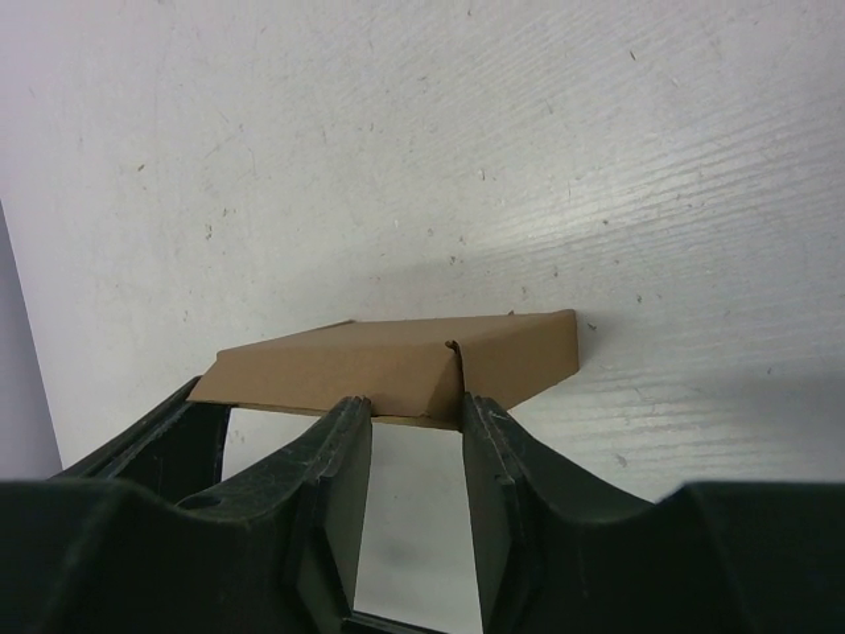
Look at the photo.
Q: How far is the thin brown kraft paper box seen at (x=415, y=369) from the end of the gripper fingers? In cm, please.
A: About 0.6 centimeters.
